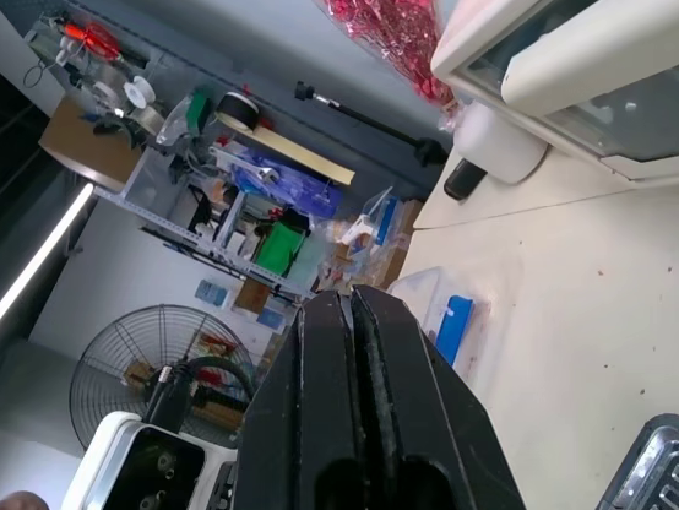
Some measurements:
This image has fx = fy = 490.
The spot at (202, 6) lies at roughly 101.5cm from the camera.
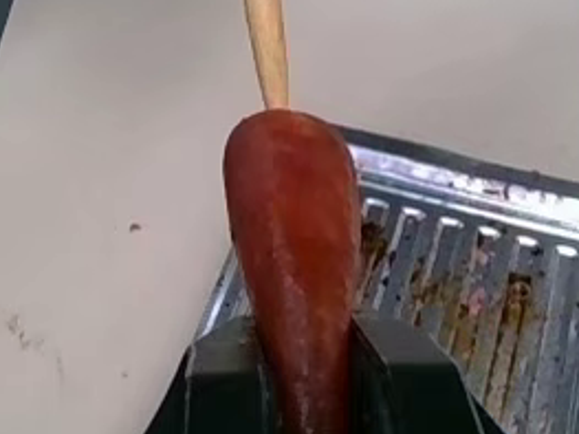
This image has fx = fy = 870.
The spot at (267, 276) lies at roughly 9.0cm from the camera.
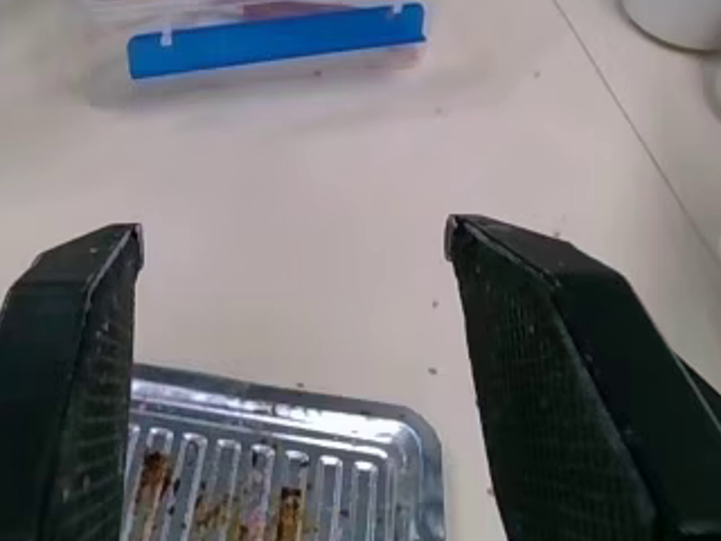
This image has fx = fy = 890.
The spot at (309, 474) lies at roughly 32.4cm from the camera.
